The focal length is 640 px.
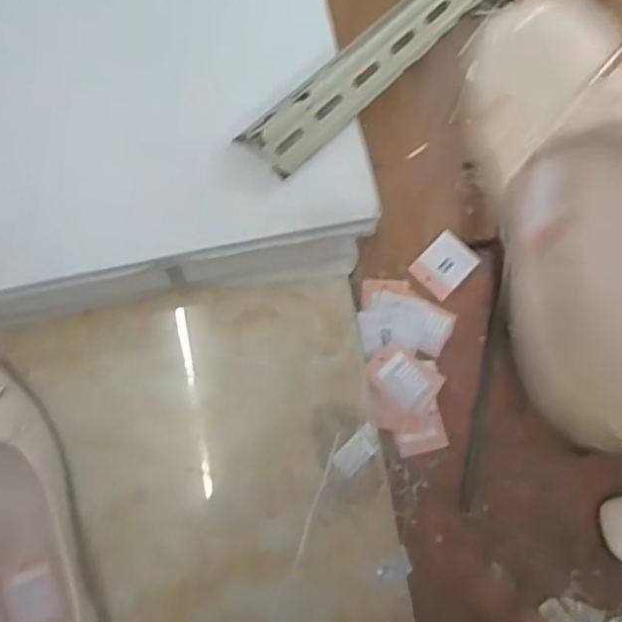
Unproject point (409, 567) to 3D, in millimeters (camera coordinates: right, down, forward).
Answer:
(71, 187, 483)

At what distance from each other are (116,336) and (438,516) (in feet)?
0.924

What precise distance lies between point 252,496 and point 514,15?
36.0 centimetres

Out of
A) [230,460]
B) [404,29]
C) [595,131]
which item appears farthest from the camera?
[230,460]

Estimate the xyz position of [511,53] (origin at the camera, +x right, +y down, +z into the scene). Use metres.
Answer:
(0.103, -0.133, 0.334)

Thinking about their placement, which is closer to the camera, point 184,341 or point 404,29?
point 404,29

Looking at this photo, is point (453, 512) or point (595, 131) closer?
point (595, 131)

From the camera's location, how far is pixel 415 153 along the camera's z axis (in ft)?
1.819

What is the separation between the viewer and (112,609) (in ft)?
1.514

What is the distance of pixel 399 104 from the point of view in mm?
551

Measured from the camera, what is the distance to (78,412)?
0.483 m

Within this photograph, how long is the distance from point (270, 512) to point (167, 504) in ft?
0.252

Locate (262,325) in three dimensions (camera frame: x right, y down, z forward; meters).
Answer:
(-0.039, 0.012, 0.505)

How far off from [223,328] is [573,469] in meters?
0.287

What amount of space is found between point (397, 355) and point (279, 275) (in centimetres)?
11.2

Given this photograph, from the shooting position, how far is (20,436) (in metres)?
0.434

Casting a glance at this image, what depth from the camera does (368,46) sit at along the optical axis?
1.398ft

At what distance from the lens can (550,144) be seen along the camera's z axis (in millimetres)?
339

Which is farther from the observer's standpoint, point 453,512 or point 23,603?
point 453,512

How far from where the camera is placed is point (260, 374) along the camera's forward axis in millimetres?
500

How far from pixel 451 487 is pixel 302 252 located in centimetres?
21.2

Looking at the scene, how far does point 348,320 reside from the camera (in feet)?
1.662

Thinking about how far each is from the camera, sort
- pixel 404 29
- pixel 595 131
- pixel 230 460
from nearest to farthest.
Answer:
1. pixel 595 131
2. pixel 404 29
3. pixel 230 460
